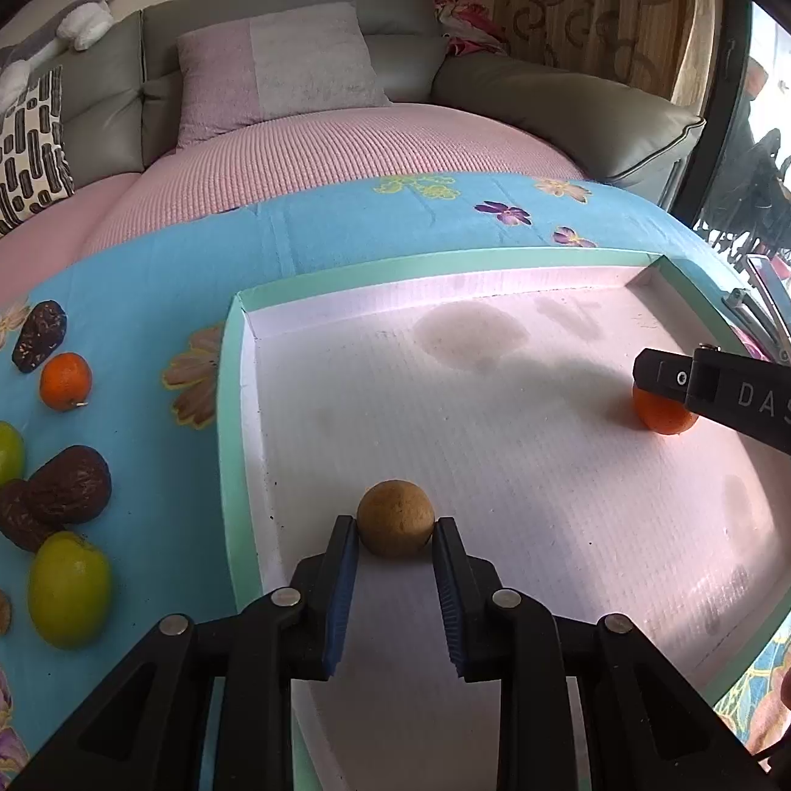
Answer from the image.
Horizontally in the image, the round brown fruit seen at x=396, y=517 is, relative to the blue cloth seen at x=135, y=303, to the right.
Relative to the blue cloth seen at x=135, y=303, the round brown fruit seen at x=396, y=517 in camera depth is closer.
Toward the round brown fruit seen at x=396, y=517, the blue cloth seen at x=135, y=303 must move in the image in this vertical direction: down.
